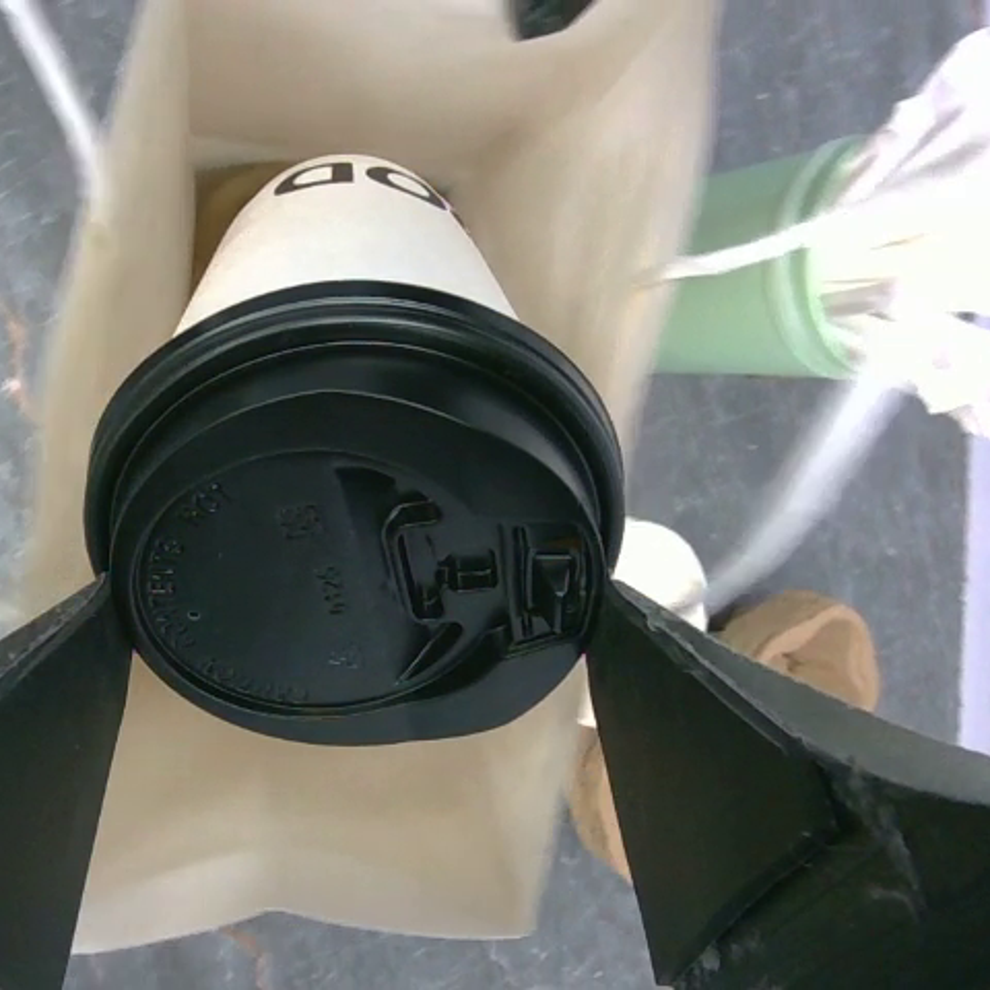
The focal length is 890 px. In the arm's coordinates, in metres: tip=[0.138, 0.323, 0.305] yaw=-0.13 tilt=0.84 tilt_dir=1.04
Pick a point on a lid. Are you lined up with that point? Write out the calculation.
Lid: pixel (355, 547)
Going straight down, the gripper lands at: (357, 598)
Gap right in the image ≈ -0.006 m
Gap up in the image ≈ 0.011 m
Image right, in the arm's axes = (cos(yaw), sin(yaw)) = (cos(-0.13), sin(-0.13)) = (0.992, -0.130)
Image up, in the arm's axes = (-sin(yaw), cos(yaw)) = (0.130, 0.992)
Move = gap right × image right + gap up × image up = -0.006 × (0.992, -0.130) + 0.011 × (0.130, 0.992) = (-0.005, 0.012) m
Target = tip + move = (0.138, 0.323) + (-0.005, 0.012) = (0.133, 0.335) m
Length of the move = √((-0.005)² + 0.012²) = 0.013 m
Lined up (within 0.02 m)? 0.013 < 0.02, so yes
